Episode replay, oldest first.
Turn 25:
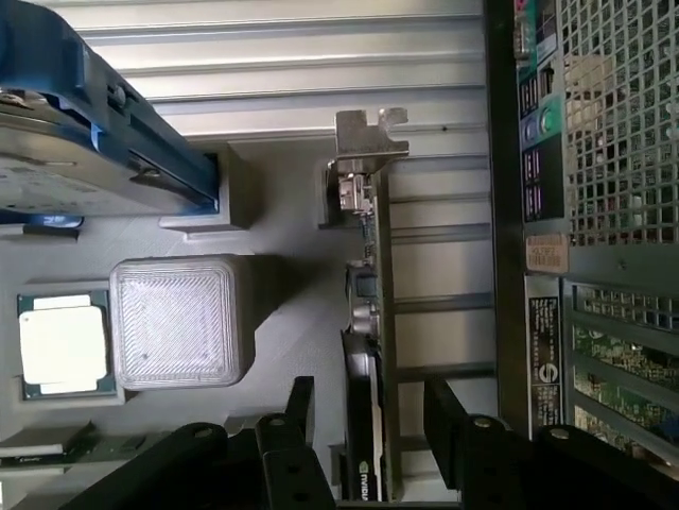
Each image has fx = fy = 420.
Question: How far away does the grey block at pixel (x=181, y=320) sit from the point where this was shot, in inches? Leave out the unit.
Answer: 3.4

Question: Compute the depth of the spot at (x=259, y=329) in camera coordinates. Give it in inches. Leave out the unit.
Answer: 8.8

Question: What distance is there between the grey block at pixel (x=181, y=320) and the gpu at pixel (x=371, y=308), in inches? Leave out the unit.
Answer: 3.2

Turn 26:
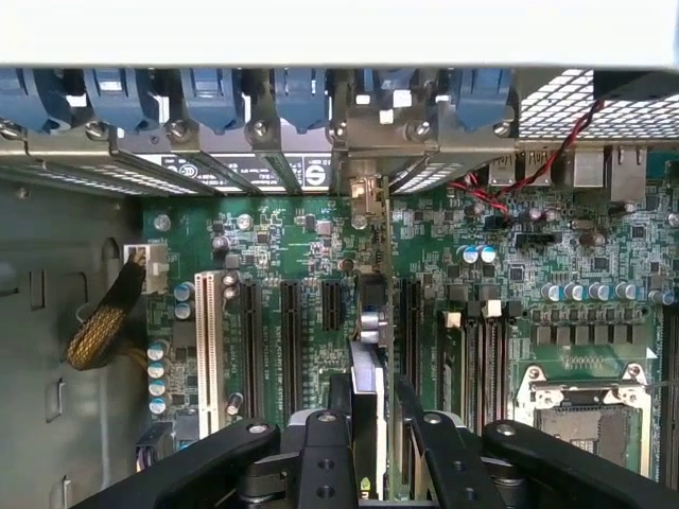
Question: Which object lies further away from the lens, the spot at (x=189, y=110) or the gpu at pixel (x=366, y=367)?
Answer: gpu at pixel (x=366, y=367)

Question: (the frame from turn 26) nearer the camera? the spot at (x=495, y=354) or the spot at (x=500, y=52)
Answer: spot at (x=500, y=52)

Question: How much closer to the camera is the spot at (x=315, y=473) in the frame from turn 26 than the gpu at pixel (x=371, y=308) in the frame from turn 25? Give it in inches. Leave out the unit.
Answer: 2.9

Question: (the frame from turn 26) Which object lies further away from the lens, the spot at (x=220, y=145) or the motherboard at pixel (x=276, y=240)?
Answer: motherboard at pixel (x=276, y=240)

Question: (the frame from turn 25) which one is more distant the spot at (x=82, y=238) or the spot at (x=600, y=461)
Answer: spot at (x=82, y=238)

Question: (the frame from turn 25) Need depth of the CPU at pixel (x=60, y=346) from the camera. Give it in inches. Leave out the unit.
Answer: 8.2

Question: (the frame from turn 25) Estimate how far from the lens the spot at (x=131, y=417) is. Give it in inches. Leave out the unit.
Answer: 8.8

